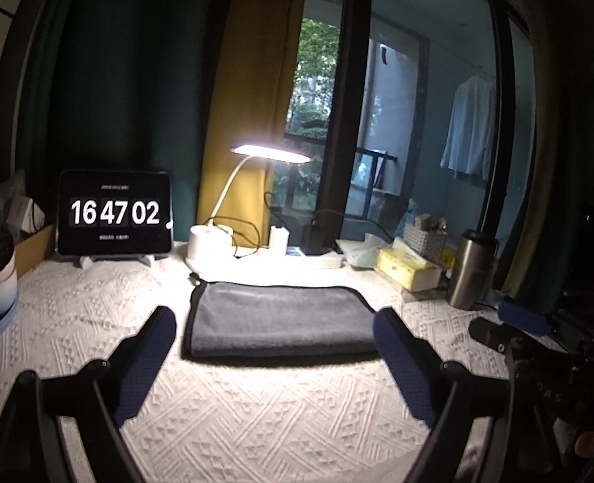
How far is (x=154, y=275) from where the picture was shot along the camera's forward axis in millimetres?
458

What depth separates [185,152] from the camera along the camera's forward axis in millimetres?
545

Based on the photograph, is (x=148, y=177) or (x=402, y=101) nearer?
(x=148, y=177)

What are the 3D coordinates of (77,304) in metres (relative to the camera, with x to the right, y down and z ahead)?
(-0.325, 0.098, 0.308)

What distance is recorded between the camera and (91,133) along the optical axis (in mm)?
443

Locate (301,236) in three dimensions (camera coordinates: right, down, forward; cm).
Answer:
(1.2, -1.2, 66.4)

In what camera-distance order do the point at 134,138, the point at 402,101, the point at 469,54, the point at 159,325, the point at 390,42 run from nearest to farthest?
the point at 159,325, the point at 134,138, the point at 469,54, the point at 390,42, the point at 402,101

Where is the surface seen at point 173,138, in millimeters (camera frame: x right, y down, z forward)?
(-261, -222, 521)

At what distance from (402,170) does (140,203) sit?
7.842 ft

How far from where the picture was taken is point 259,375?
0.981ft

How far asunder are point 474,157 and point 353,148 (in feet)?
4.796

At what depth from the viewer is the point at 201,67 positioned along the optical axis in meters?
0.467

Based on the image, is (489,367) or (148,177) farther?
(148,177)

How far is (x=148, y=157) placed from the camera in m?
0.522

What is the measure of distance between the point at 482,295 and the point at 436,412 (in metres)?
0.583

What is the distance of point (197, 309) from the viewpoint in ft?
1.209

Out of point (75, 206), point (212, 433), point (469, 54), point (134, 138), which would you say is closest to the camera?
point (212, 433)

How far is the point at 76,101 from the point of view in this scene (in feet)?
1.305

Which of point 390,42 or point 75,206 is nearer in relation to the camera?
point 75,206

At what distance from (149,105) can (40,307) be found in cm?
44.8

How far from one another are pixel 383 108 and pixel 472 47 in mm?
1240

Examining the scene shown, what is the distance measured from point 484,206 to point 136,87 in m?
1.394

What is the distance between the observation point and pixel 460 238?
525 mm
